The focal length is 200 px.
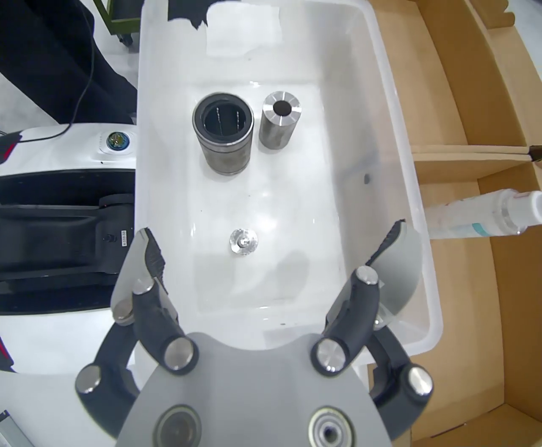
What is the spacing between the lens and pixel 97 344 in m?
0.401

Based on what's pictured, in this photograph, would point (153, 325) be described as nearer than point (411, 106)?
Yes

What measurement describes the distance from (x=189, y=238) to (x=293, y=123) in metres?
0.161

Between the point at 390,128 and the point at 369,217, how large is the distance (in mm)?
80

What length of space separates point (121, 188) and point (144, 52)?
47.7cm

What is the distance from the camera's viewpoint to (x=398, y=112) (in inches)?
5.94

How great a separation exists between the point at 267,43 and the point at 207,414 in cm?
27.6

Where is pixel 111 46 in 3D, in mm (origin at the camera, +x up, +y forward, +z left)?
(790, 860, 691)

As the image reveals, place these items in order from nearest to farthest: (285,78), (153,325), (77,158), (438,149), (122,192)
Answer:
1. (153,325)
2. (438,149)
3. (285,78)
4. (77,158)
5. (122,192)

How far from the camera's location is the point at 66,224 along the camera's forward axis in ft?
1.606

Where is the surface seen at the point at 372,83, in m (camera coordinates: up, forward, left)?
(0.117, 0.166, -0.097)

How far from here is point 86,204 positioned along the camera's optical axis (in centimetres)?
56.9

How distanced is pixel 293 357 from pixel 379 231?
0.517 ft

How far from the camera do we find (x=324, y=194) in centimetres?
24.0

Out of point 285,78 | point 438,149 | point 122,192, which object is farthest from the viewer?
point 122,192

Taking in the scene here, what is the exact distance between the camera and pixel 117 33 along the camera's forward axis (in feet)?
2.526

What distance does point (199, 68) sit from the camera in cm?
22.7

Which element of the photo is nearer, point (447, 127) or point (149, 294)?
point (149, 294)

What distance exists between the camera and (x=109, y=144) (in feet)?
1.490

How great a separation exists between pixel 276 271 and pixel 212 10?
258 millimetres

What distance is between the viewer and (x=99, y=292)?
493 mm

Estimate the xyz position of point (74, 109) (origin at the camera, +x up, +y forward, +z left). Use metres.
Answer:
(0.322, 0.566, 0.557)

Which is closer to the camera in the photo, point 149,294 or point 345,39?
point 149,294
